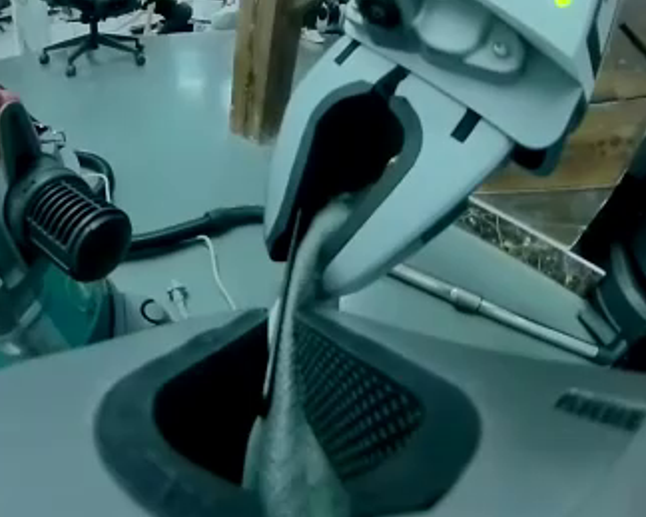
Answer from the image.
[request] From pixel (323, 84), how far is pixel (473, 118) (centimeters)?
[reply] I'd say 7.0 centimeters.
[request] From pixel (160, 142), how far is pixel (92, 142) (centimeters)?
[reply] I'd say 22.9 centimeters.
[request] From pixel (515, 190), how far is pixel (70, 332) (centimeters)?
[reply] I'd say 92.3 centimeters.
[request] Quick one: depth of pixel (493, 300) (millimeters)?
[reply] About 700 millimeters from the camera.
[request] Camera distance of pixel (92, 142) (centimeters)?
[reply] It's about 74.1 centimeters away.
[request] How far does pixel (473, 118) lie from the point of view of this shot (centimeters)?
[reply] Its depth is about 9.5 centimeters.
